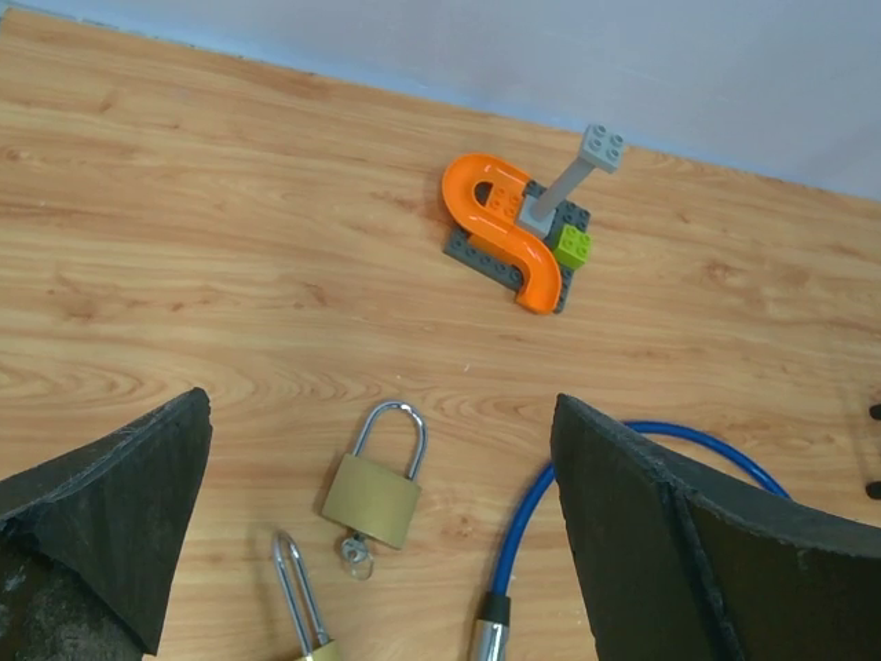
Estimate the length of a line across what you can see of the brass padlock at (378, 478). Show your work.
Real size ≈ 13.5 cm
Opposite edges: (349, 566), (404, 402)
Apparent size = sqrt((404 - 349)^2 + (566 - 402)^2) = 173 px
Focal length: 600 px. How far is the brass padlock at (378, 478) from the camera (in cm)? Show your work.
Distance from the camera = focal length * real size / apparent size = 600 * 13.5 / 173 = 46.8 cm
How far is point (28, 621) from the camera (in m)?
0.07
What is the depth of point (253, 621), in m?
0.41
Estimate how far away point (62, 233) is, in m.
0.46
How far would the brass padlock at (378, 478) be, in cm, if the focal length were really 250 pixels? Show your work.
Distance from the camera = focal length * real size / apparent size = 250 * 13.5 / 173 = 19.5 cm
